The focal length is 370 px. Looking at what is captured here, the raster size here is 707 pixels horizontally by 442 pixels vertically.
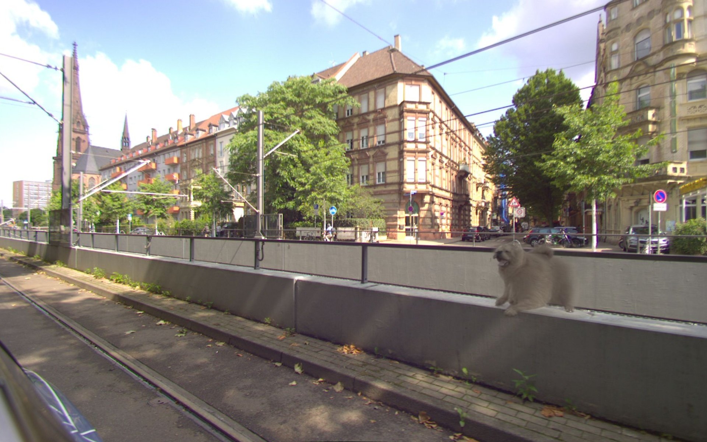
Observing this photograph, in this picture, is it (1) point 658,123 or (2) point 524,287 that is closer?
(2) point 524,287

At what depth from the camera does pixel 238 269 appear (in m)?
19.5

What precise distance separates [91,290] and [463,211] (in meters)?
47.0

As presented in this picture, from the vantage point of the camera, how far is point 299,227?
1425 inches

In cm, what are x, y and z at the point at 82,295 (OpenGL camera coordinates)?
(-582, -160, -806)

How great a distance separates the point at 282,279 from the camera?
56.0 ft

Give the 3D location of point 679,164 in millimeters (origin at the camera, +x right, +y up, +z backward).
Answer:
(20081, 3282, -22261)

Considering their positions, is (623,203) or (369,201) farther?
(369,201)

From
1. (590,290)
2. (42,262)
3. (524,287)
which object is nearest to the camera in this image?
(590,290)

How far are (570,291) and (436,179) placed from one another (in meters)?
29.9

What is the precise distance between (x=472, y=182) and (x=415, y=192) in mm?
26108

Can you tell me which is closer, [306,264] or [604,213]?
[306,264]

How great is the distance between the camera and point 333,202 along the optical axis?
2751 centimetres

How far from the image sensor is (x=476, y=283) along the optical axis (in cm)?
1108

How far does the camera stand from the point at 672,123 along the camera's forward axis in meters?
21.3

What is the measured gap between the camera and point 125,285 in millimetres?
8231

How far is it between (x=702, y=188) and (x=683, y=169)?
479 centimetres

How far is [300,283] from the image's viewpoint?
1628 centimetres

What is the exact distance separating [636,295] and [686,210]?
18780 millimetres

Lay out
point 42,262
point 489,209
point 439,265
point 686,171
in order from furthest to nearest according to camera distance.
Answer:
point 489,209 > point 686,171 > point 42,262 > point 439,265

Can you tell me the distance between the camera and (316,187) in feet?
92.9

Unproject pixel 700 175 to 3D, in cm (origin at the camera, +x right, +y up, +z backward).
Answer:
(2077, 254, -2163)

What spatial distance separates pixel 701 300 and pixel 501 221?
7123 centimetres
